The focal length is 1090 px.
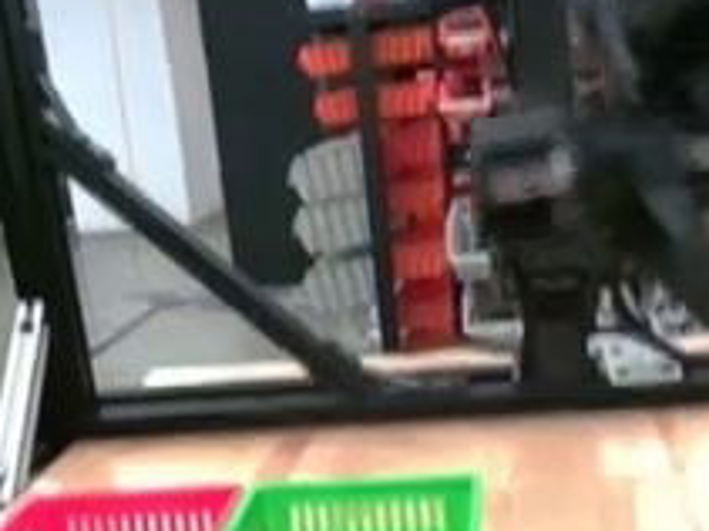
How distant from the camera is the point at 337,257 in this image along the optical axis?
304.0cm

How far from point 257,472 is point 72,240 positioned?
0.226m

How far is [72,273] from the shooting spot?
785 mm

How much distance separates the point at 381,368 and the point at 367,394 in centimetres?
5.7

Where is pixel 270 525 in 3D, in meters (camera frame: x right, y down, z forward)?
(-0.040, 0.124, 0.506)

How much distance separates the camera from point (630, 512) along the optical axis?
0.578 metres

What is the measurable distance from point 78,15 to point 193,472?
4.141 metres

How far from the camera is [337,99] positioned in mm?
2826

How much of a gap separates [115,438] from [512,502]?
0.326 m

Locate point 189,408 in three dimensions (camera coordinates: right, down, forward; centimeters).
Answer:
(-12.2, 10.7, 80.1)

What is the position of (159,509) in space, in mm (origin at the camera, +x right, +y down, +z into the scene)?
(-97, 121, 531)

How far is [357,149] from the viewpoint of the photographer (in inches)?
113.29

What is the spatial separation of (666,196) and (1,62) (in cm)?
51.6

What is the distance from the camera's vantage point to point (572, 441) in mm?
692

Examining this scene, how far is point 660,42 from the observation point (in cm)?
40.0

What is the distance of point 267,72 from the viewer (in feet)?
12.556

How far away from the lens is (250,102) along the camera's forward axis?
3861 millimetres
